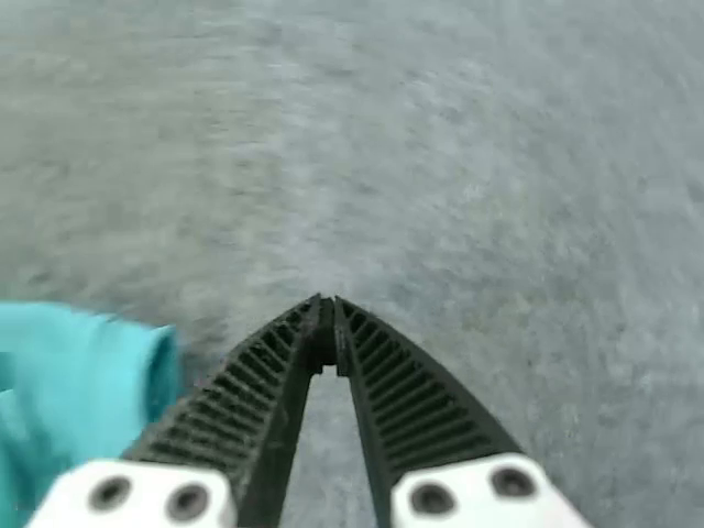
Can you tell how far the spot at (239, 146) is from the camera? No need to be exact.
8 in

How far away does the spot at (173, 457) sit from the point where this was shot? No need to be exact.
3 in

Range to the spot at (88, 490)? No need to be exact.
3 in

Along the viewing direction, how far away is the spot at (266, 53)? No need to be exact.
9 in

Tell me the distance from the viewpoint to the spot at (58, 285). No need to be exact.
8 in

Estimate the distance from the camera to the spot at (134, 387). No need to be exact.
7 in

